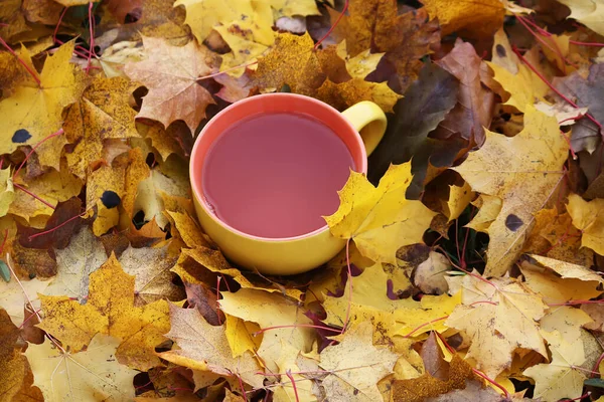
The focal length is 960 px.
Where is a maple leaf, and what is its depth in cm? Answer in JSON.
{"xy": [513, 176], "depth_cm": 58.6}
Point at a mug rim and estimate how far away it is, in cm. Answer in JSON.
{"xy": [242, 103], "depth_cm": 57.3}
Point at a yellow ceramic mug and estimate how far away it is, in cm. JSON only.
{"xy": [306, 242], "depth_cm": 53.6}
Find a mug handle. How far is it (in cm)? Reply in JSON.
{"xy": [367, 123], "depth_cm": 57.8}
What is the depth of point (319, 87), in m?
0.612
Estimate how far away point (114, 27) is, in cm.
64.7
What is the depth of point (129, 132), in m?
0.597
